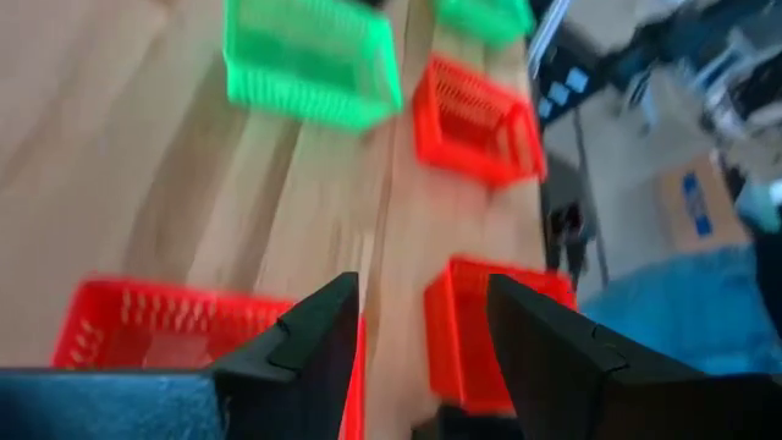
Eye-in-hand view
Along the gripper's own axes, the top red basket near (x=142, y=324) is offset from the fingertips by 6.5 inches left, 3.3 inches down and 4.2 inches forward.
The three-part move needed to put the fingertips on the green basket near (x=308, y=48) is 3.8 inches left, 3.4 inches up and 13.3 inches forward.
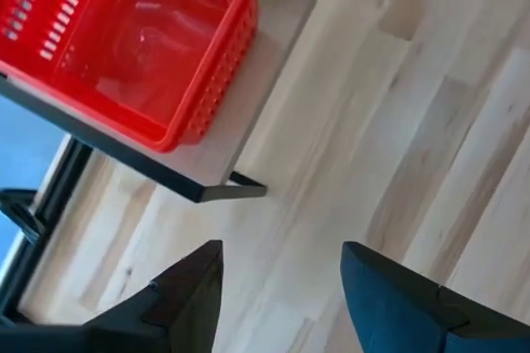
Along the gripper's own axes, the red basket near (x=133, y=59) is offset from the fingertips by 3.9 inches left, 2.5 inches up and 6.7 inches forward.
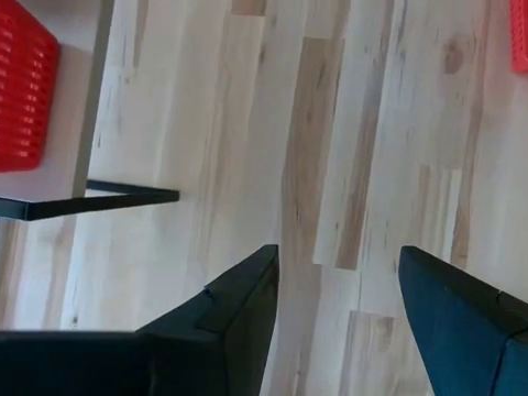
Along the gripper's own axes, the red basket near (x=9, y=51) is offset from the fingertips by 7.1 inches left, 2.6 inches up and 4.6 inches forward.
